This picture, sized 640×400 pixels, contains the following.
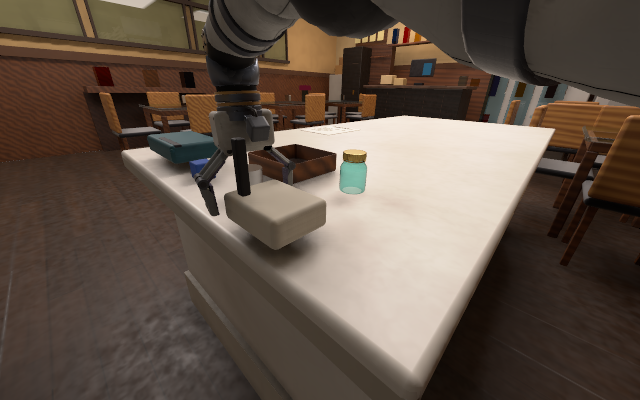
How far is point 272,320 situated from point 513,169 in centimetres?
82.5

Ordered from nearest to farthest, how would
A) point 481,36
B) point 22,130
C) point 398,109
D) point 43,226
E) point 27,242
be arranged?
point 481,36 → point 27,242 → point 43,226 → point 22,130 → point 398,109

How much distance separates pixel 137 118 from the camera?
13.105 ft

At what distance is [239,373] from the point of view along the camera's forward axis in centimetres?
89.3

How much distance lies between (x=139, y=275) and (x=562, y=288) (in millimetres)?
2302

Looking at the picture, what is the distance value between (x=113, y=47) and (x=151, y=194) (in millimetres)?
2950

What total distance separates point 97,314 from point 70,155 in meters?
3.795

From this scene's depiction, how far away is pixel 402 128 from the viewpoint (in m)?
1.519

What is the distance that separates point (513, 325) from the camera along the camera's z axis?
3.608 feet

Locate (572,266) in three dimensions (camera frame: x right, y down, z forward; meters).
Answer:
(1.536, 0.405, 1.485)

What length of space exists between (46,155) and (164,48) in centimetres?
235.2

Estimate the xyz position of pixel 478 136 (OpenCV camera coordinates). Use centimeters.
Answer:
(84.3, -33.8, 129.7)

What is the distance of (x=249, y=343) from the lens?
31.37 inches

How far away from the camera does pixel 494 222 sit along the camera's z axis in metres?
0.440

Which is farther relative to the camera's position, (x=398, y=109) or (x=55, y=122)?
(x=398, y=109)

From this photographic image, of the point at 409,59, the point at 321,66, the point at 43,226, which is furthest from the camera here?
the point at 321,66

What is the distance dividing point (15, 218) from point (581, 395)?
346.1cm

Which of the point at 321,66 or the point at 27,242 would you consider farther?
the point at 321,66

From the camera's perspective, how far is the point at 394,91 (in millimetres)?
5064

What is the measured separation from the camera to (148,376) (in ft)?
2.881

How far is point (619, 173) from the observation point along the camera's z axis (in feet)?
3.956

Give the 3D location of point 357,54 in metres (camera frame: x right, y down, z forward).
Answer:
(0.860, -3.337, 5.596)

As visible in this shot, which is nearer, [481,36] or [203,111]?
[481,36]
